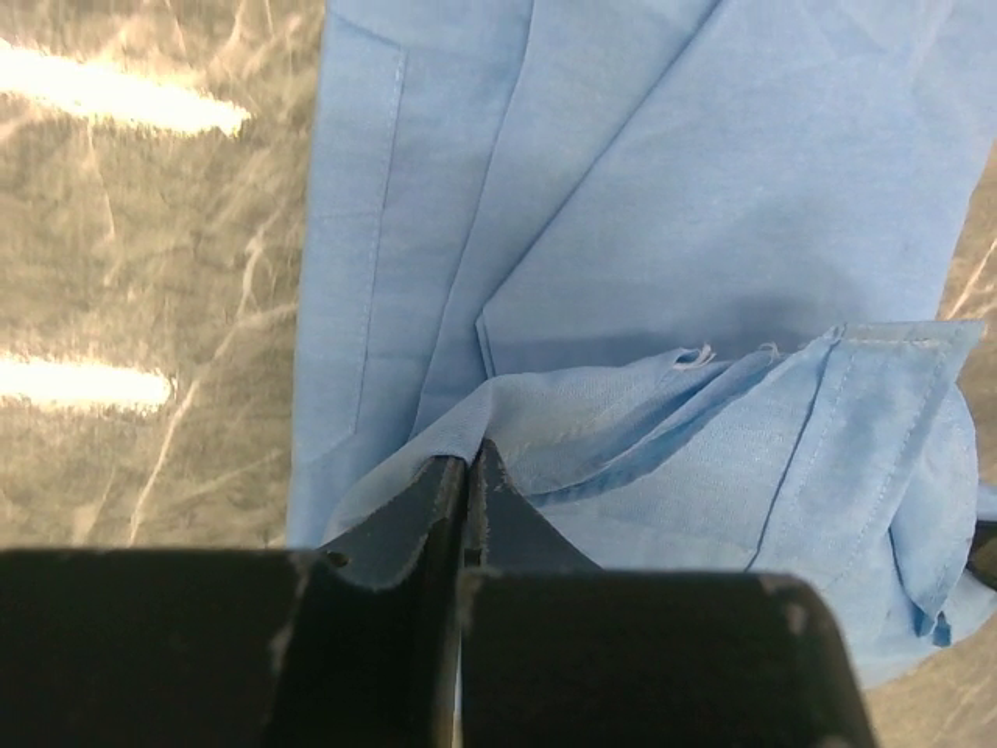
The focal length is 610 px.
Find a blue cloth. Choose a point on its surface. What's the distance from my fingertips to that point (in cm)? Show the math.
Where the fingertips would meet: at (472, 450), depth ~ 14.9 cm
Blue cloth: at (569, 194), depth ~ 19.6 cm
Forward = object depth - fingertip depth = 19.6 - 14.9 = 4.7 cm
Right of the fingertips ~ 2.9 cm
Down from the fingertips ~ -7.7 cm
Total distance = sqrt(forward**2 + right**2 + down**2) = sqrt(4.7**2 + 2.9**2 + (-7.7)**2) = 9.5 cm
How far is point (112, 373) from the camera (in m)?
0.17
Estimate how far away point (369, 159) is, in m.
0.18
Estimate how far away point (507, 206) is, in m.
0.19
